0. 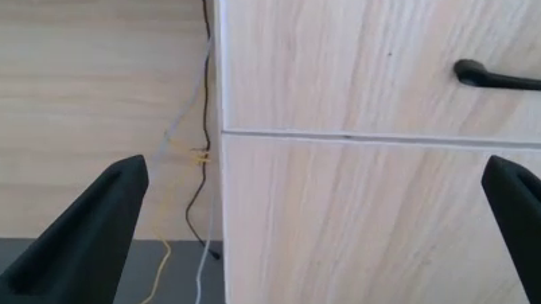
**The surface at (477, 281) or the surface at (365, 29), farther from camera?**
The surface at (477, 281).

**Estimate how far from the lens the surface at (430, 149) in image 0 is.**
36.4cm.

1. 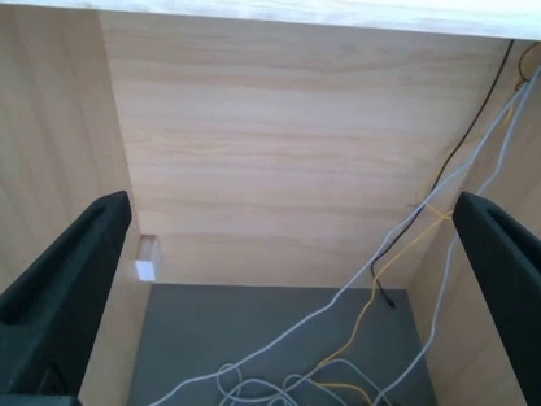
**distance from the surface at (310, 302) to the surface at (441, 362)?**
34.2cm.

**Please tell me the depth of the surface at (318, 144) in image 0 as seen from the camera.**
36.1cm.

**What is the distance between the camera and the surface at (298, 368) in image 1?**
100.6cm.

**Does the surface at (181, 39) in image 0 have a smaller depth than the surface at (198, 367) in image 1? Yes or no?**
Yes.

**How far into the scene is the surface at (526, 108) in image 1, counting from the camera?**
74.1cm.

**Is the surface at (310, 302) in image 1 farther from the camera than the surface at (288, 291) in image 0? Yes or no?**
Yes.

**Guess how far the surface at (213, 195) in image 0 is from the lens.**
105.0cm.

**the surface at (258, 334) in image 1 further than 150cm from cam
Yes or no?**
No.

